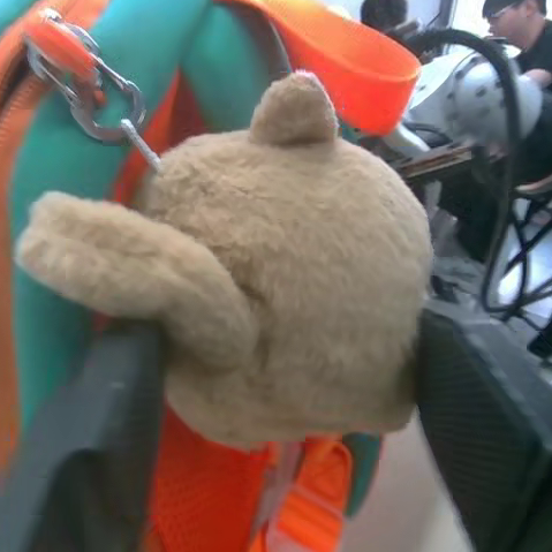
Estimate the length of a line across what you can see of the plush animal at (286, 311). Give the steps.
Real size ≈ 7.3 cm
Edges: (160, 163), (388, 431)
Size in pixels = √((388 - 160)² + (431 - 163)²) = 352 px
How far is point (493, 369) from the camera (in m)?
0.067
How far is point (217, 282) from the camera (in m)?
0.081
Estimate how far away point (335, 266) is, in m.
0.083
